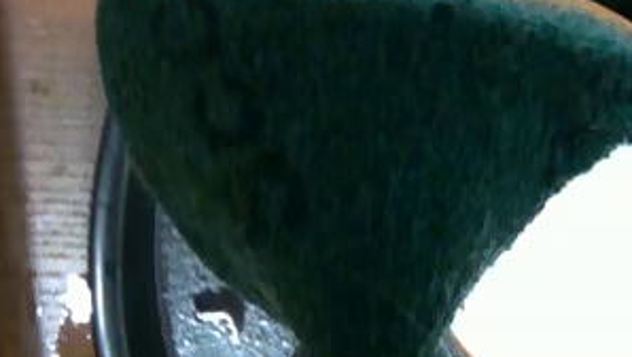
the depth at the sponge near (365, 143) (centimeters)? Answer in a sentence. In this image, the depth of the sponge near (365, 143) is roughly 7 centimeters.
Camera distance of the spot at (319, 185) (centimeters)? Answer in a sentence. The range from the camera to the spot at (319, 185) is 7 centimeters.
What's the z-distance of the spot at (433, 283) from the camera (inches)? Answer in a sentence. The distance between the lens and the spot at (433, 283) is 3 inches.
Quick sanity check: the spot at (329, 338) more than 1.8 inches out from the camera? Yes.
